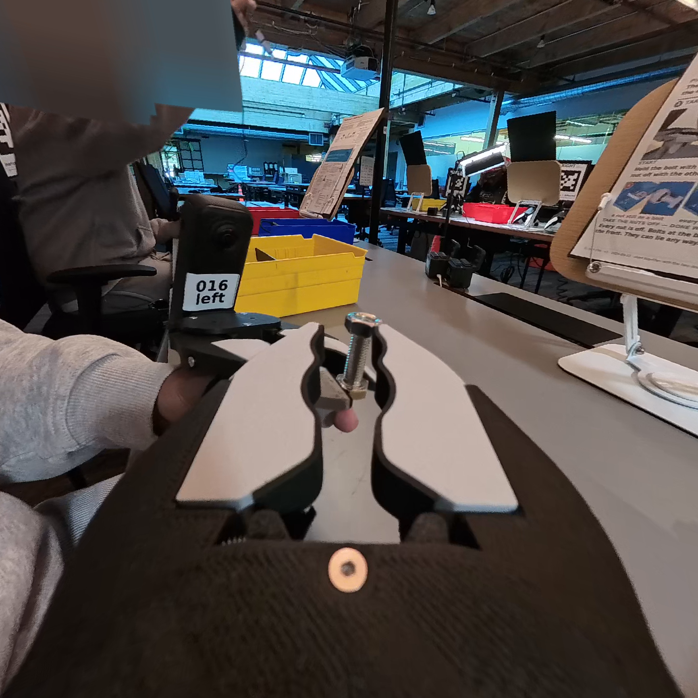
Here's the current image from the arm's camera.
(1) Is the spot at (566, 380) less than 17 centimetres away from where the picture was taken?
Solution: no
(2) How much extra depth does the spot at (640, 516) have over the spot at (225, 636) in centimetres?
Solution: 20.1
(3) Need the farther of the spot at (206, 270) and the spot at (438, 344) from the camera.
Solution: spot at (438, 344)
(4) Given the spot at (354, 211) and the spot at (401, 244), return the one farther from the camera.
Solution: spot at (354, 211)
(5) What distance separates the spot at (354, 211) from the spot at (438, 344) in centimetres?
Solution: 443.6
